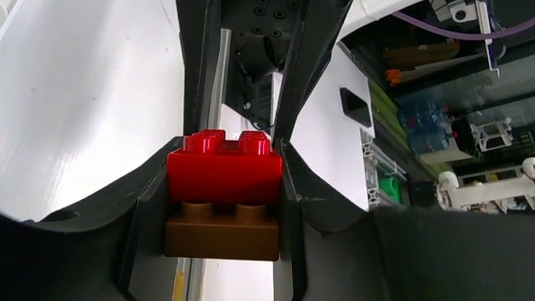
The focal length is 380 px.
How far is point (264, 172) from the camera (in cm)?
10.9
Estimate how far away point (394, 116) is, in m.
4.344
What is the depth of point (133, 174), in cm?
10.4
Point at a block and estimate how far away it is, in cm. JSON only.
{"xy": [202, 232], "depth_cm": 10.4}
